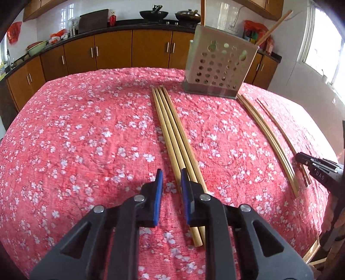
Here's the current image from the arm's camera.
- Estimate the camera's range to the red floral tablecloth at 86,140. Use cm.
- I'd say 15.5 cm.
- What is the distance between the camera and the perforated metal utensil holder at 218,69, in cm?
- The camera is 22.4 cm from the perforated metal utensil holder at 218,69.
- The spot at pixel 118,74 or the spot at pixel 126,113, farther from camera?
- Probably the spot at pixel 118,74.
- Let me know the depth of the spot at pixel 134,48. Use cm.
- About 102.6 cm from the camera.
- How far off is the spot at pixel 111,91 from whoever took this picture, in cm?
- It's 23.9 cm away.
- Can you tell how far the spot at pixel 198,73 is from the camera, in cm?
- Approximately 23.7 cm.
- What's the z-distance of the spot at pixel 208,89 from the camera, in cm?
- It's roughly 26.2 cm from the lens.
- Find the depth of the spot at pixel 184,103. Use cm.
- Somewhere near 23.8 cm.
